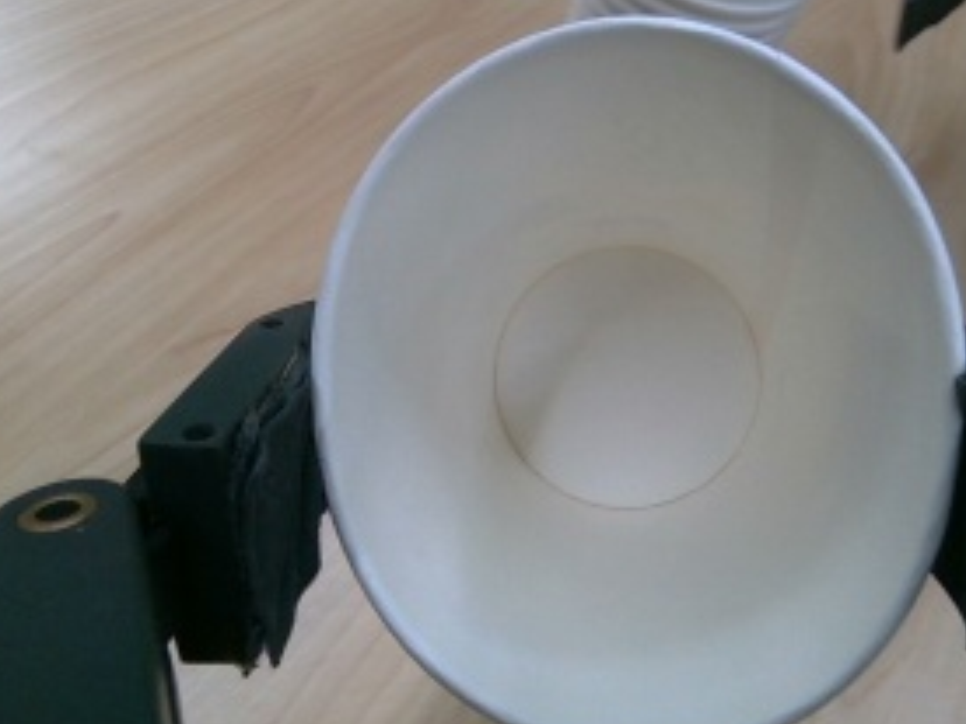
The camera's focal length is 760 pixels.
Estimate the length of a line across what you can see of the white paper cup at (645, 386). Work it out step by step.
True span ≈ 7.0 cm
Endpoints: (316, 386), (950, 386)
Span in pixels = 950 - 316 = 634 px
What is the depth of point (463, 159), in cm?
9.5
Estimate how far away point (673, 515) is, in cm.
11.6
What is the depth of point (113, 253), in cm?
25.6
